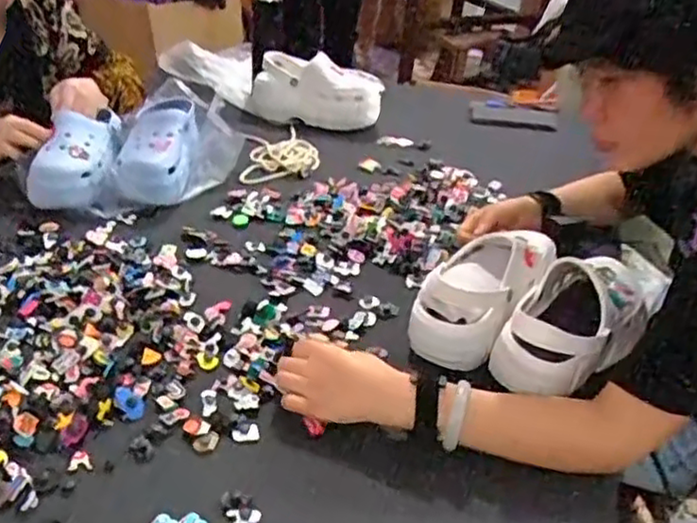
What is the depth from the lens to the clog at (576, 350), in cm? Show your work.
Edges: (626, 266), (514, 393)
Physical size parallel to the image plane ≈ 19.2 cm
Size in the image = √((626 - 514)² + (393 - 266)²) = 169 px
Focal length ≈ 690 px
Depth = focal length × physical size / size in the image = 690 × 19.2 / 169 = 78.4 cm
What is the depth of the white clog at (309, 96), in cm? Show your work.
Edges: (252, 82), (381, 99)
Physical size parallel to the image plane ≈ 25.2 cm
Size in the image = √((381 - 252)² + (99 - 82)²) = 130 px
Depth = focal length × physical size / size in the image = 690 × 25.2 / 130 = 133.8 cm
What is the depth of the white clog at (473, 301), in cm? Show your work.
Edges: (532, 231), (440, 367)
Physical size parallel to the image plane ≈ 19.8 cm
Size in the image = √((532 - 440)² + (367 - 231)²) = 164 px
Depth = focal length × physical size / size in the image = 690 × 19.8 / 164 = 83.3 cm
